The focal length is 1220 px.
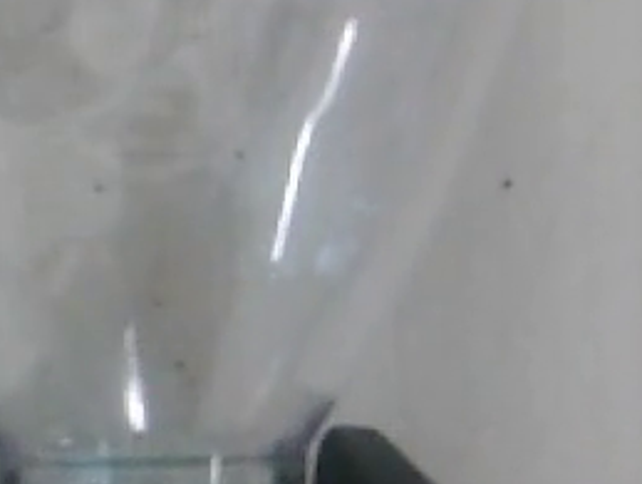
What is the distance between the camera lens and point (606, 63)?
0.140 meters

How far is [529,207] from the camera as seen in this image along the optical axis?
13.9 centimetres

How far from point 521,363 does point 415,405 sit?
1.2 centimetres

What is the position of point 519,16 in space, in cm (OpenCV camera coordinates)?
(2.1, -2.5, 14.1)

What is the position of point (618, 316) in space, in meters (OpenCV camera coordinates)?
(0.032, 0.008, 0.139)

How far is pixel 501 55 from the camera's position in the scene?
0.463 ft

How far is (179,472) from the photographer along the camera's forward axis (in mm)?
111

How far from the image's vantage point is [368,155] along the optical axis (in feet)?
0.461

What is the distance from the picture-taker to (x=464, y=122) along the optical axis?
141 mm

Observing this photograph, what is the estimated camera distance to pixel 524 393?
138 millimetres

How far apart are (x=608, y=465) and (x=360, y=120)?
46 millimetres

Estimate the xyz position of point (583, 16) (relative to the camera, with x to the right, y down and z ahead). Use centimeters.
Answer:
(2.8, -2.4, 14.1)

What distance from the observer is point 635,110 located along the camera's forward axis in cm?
14.0

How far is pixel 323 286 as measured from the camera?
0.139 meters
